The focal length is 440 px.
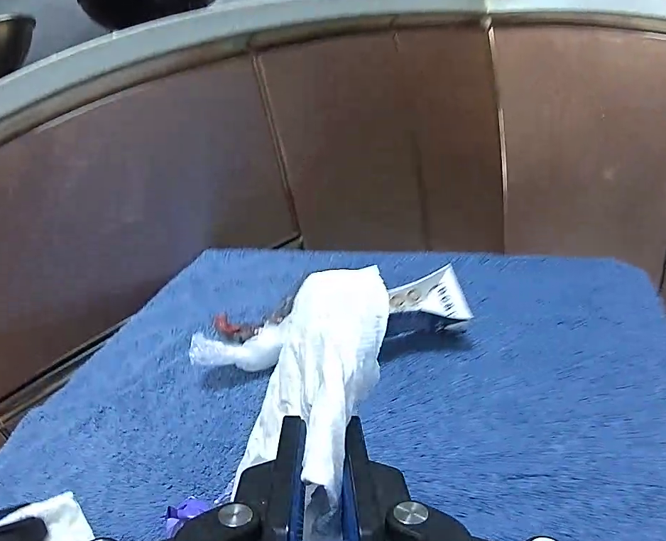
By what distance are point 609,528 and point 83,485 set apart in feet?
1.238

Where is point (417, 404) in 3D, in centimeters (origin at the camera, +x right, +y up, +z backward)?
(6.2, -9.6, -30.1)

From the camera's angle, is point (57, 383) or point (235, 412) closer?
point (235, 412)

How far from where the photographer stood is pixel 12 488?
280 millimetres

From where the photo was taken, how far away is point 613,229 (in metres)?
0.815

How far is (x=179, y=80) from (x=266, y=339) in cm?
38.0

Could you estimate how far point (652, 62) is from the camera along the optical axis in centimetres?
58.3

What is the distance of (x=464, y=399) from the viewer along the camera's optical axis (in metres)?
0.295

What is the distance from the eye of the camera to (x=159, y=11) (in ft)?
2.189

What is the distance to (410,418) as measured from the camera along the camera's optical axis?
0.291 m

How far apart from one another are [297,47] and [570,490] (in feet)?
2.122

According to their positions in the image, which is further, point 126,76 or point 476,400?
point 126,76

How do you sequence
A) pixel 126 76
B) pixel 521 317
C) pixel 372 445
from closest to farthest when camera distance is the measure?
pixel 372 445 → pixel 521 317 → pixel 126 76

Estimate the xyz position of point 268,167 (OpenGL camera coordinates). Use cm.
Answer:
(-9.7, 15.7, -64.3)

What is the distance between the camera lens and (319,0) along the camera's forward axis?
58.8 centimetres

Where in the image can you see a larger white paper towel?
[334,336]

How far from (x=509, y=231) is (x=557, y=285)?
2.407ft

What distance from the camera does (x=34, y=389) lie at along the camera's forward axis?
494 mm
